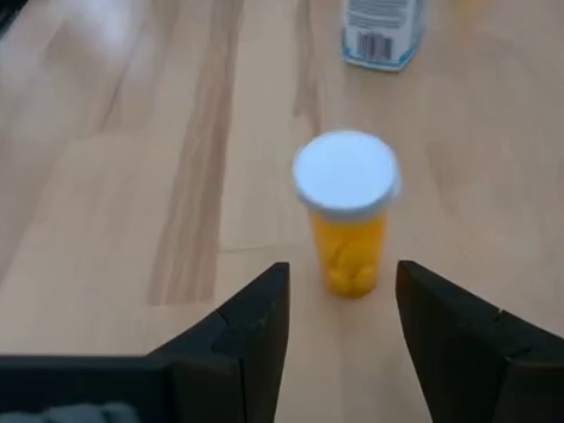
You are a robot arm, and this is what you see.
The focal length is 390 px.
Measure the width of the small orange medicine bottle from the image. 0.9in
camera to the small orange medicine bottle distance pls 4.0in
